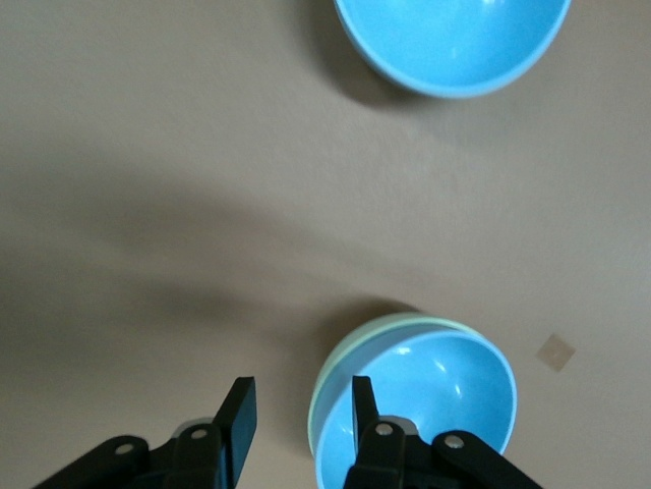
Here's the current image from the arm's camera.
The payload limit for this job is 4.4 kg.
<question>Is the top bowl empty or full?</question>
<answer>The top bowl looks empty in the part that can be seen.</answer>
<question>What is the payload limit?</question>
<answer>The payload limit is 4.4 kg.</answer>
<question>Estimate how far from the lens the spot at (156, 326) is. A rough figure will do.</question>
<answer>26 cm</answer>
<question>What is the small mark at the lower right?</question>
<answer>It is a small, flat, tan square on the surface.</answer>
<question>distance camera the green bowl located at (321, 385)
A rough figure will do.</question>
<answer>24 cm</answer>
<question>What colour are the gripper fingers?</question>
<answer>Black</answer>
